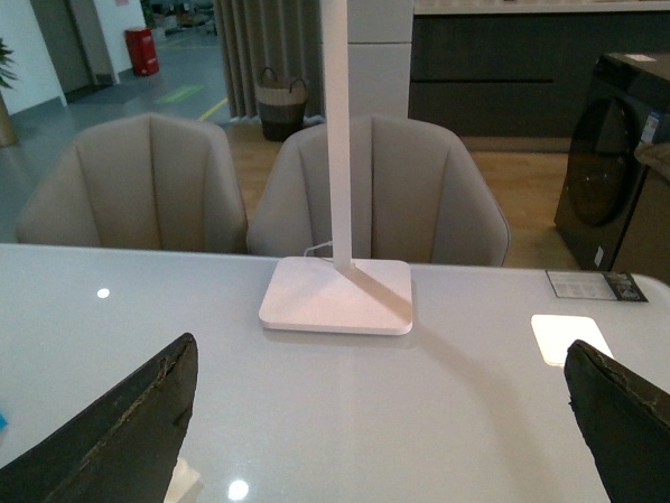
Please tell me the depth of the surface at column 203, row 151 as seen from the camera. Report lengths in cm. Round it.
93
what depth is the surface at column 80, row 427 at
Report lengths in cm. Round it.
7
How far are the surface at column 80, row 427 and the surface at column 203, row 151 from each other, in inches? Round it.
36
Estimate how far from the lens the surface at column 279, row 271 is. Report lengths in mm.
734
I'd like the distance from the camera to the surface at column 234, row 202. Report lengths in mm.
932
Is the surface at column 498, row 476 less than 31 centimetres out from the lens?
No.
